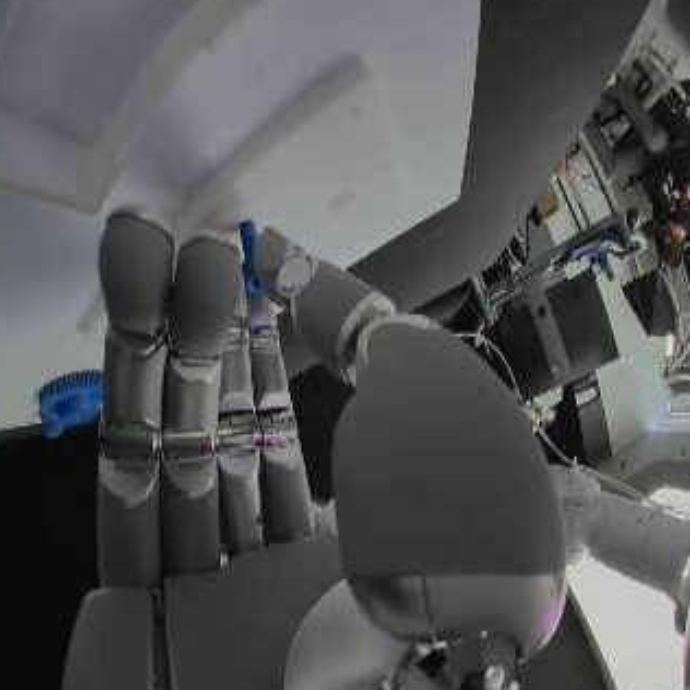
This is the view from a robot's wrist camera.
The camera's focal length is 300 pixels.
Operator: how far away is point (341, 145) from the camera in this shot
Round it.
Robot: 11 cm
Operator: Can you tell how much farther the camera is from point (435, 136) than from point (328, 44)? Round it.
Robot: 6 cm
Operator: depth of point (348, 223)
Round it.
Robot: 17 cm
